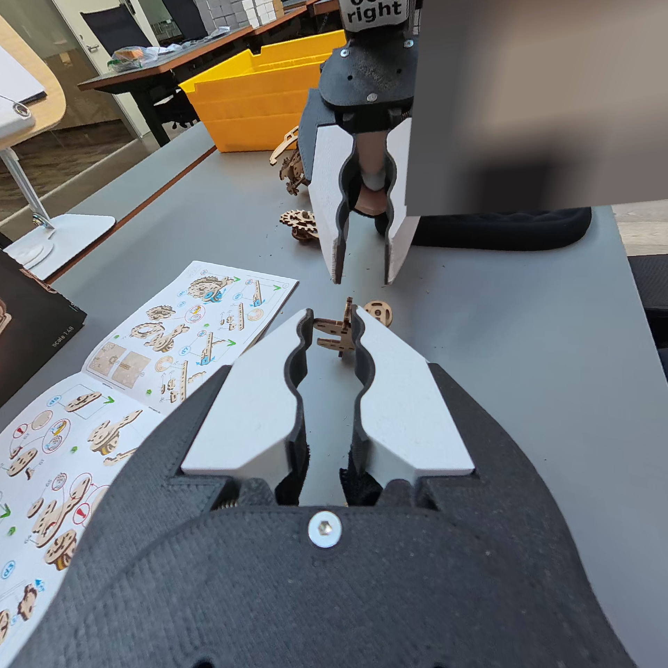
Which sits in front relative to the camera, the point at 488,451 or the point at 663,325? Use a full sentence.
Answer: Between the point at 663,325 and the point at 488,451, the nearer to the camera turns out to be the point at 488,451.
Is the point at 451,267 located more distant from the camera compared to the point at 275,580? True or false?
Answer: True.
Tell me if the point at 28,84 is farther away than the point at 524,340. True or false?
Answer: True.
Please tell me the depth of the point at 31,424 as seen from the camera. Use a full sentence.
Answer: The depth of the point at 31,424 is 207 mm.
